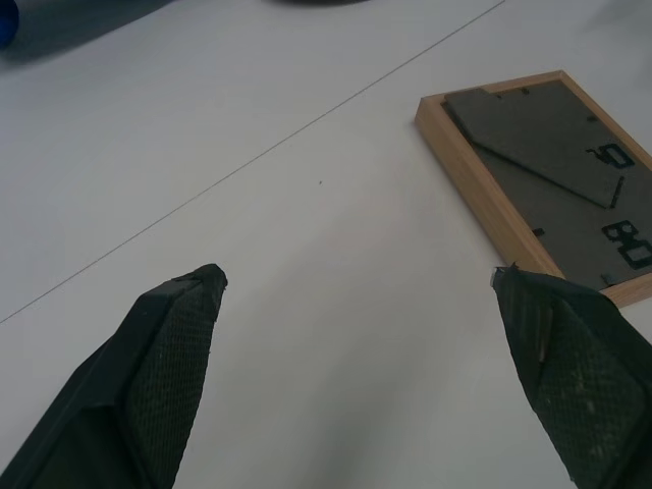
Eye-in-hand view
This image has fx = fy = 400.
Can you tell how far the point at (137, 239) is from the camera (cm)?
23.3 cm
What's the camera's distance to the point at (315, 153) (cm)?
26.9 cm
Please report the distance between the lens and the point at (488, 194). [cm]
21.9 cm
which is nearer, the point at (488, 19) or the point at (49, 311)
the point at (49, 311)
Tell me the distance from the camera to the point at (603, 437). [cm]
6.2 cm
